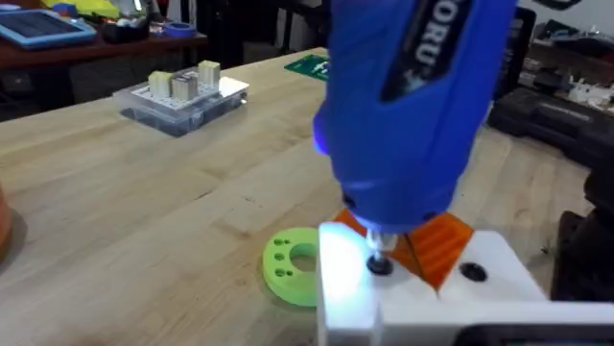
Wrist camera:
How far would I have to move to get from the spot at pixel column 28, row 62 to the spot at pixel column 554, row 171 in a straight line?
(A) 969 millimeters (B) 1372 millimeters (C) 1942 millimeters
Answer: B
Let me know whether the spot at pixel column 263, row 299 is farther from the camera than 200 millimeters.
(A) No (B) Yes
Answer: B
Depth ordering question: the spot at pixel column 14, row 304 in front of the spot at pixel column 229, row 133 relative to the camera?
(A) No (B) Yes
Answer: B
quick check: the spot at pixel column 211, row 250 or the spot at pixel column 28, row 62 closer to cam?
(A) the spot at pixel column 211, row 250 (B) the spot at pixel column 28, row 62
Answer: A
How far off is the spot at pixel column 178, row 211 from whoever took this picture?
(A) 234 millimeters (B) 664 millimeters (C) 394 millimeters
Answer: C
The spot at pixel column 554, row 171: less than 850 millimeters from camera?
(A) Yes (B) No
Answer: A
